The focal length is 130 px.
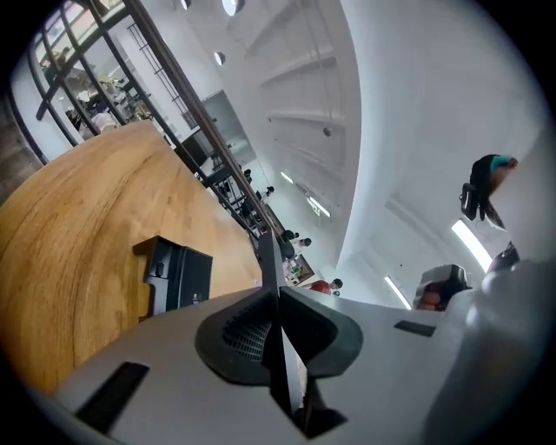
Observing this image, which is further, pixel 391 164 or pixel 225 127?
pixel 225 127

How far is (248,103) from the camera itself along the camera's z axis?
4.266 metres

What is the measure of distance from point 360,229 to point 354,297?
2681 mm

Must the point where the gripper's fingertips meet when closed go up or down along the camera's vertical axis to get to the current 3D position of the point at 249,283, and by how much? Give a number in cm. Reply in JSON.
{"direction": "down", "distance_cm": 23.1}

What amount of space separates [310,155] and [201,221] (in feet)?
14.926

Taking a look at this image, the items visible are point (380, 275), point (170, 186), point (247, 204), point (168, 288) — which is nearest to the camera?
point (168, 288)

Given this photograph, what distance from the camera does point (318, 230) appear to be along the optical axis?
210.81 inches

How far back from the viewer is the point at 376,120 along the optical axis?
935 millimetres

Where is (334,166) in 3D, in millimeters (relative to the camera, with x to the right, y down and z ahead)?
(1645, -1622, 3387)

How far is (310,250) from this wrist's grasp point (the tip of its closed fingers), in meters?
5.181

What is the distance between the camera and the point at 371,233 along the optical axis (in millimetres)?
3367

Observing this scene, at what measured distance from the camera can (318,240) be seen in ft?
16.738

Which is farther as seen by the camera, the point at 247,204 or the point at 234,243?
the point at 247,204

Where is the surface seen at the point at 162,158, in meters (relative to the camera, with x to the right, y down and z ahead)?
(-0.425, -0.244, 0.372)

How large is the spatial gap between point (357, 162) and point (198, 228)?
1.566 metres

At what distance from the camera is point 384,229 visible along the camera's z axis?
2805 mm

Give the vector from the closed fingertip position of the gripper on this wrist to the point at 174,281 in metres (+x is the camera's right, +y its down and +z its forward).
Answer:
(-0.148, 0.026, 0.035)

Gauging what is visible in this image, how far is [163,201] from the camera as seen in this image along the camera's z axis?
301 millimetres

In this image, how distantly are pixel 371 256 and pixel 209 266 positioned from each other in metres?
4.977

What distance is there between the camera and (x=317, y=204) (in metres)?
4.703

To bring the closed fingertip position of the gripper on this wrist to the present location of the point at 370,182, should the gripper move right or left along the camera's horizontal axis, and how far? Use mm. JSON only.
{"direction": "right", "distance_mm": 1361}

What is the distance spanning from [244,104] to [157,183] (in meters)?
6.268

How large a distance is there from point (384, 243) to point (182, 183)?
14.140 feet

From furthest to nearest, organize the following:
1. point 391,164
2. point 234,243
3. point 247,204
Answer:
1. point 247,204
2. point 391,164
3. point 234,243

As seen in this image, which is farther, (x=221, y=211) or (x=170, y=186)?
(x=221, y=211)

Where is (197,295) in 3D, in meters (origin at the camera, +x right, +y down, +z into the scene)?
(-0.125, 0.116, 0.175)

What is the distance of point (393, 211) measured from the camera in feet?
7.397
